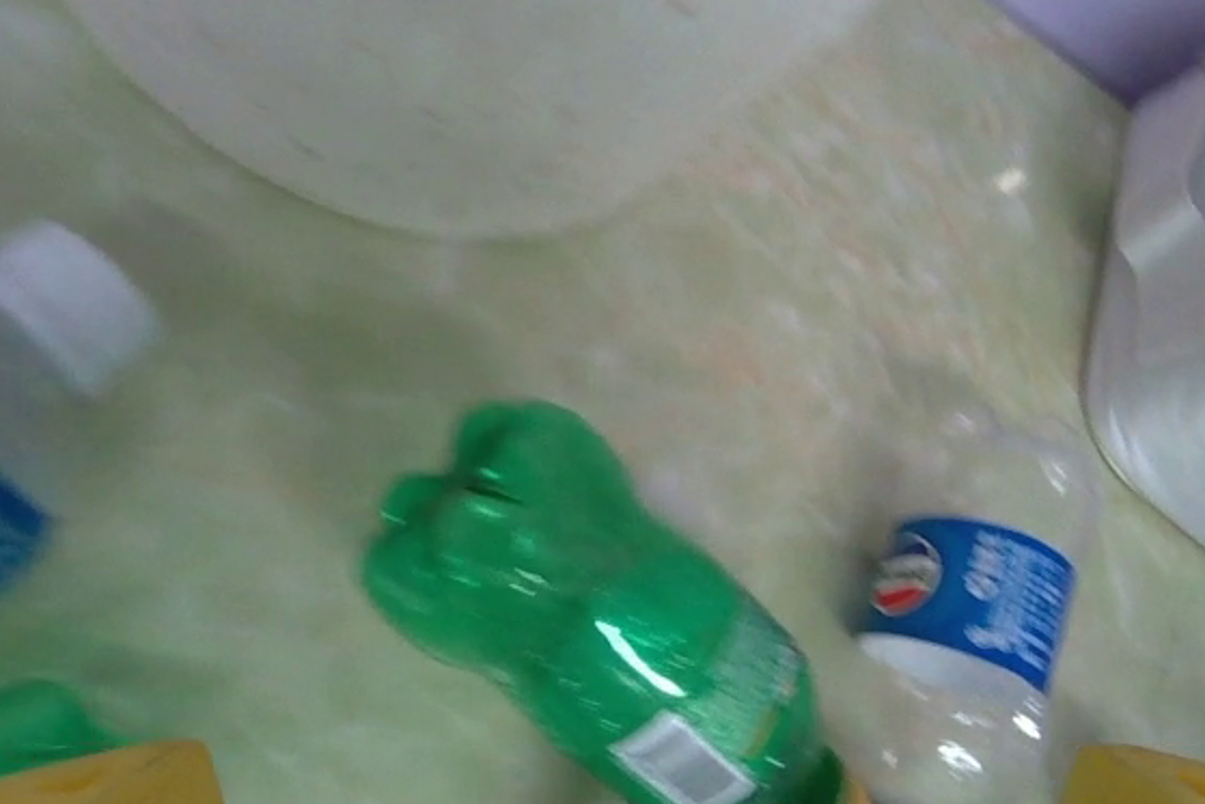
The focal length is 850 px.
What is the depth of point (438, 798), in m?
0.214
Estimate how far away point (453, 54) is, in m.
0.168
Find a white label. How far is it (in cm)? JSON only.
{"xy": [667, 755], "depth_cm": 18.9}
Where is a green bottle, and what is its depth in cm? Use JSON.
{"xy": [520, 561], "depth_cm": 17.2}
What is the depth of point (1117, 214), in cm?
39.1
